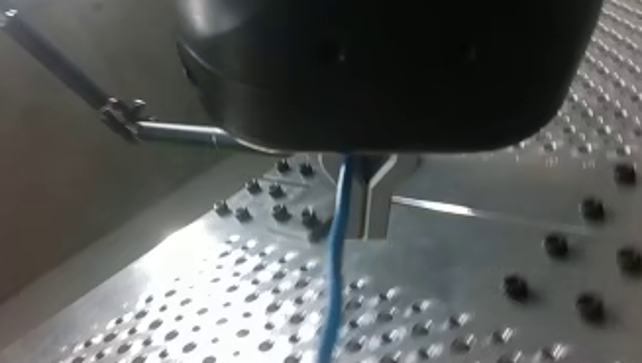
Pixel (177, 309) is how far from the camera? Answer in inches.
12.7 inches

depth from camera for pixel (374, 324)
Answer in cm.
25.0 centimetres

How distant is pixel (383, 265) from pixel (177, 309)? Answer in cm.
11.8 centimetres

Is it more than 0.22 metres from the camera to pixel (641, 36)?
yes

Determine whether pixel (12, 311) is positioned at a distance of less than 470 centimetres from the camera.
yes

